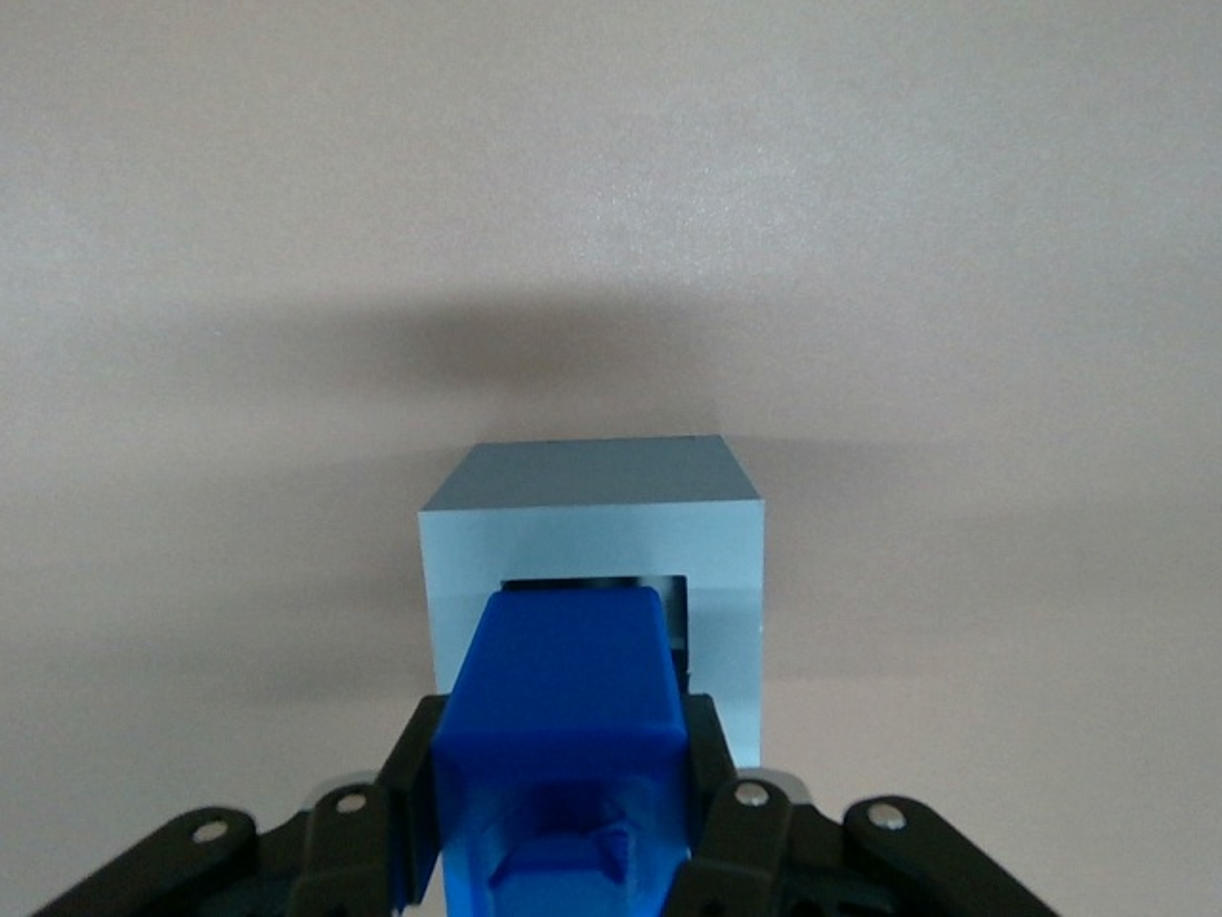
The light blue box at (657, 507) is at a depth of 19 cm.
